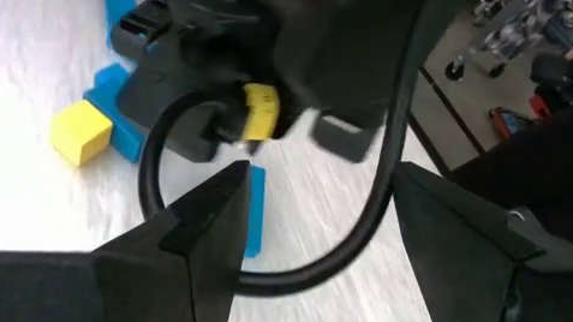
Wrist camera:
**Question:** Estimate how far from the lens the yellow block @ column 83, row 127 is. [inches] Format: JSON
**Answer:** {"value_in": 10.9}

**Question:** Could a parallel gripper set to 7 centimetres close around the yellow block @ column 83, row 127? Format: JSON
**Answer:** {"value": true}

